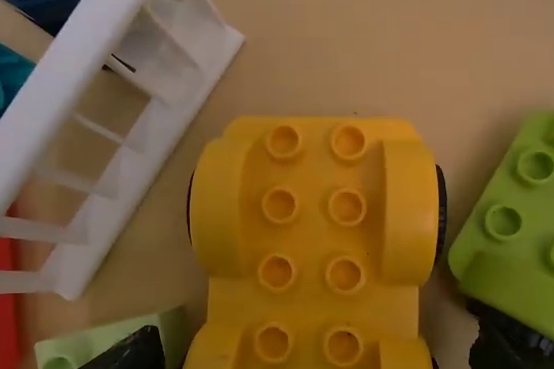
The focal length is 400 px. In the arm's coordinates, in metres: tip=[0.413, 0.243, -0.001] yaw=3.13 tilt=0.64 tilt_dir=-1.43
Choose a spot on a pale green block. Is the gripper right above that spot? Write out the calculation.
Pale green block: pixel (62, 355)
Going straight down, the gripper lands at: (315, 350)
Offset right in the image ≈ -0.065 m
Offset up in the image ≈ -0.002 m
Image right, in the arm's axes = (cos(yaw), sin(yaw)) = (cos(3.13), sin(3.13)) = (-1.000, 0.012)
Image up, in the arm's axes = (-sin(yaw), cos(yaw)) = (-0.012, -1.000)
Move = offset right × image right + offset up × image up = -0.065 × (-1.000, 0.012) + (-0.002) × (-0.012, -1.000) = (0.065, 0.001) m
Target = tip + move = (0.413, 0.243) + (0.065, 0.001) = (0.478, 0.244) m
Distance to move = √(0.065² + 0.001²) = 0.065 m
Lined up (within 0.02 m)? 0.065 ≥ 0.02, so no
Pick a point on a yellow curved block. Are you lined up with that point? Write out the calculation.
Yellow curved block: pixel (315, 211)
Going straight down, the gripper lands at: (315, 350)
Offset right in the image ≈ 0.001 m
Offset up in the image ≈ 0.033 m
Image right, in the arm's axes = (cos(yaw), sin(yaw)) = (cos(3.13), sin(3.13)) = (-1.000, 0.012)
Image up, in the arm's axes = (-sin(yaw), cos(yaw)) = (-0.012, -1.000)
Move = offset right × image right + offset up × image up = 0.001 × (-1.000, 0.012) + 0.033 × (-0.012, -1.000) = (-0.001, -0.033) m
Target = tip + move = (0.413, 0.243) + (-0.001, -0.033) = (0.412, 0.210) m
Distance to move = √((-0.001)² + (-0.033)²) = 0.033 m
Lined up (within 0.02 m)? 0.033 ≥ 0.02, so no
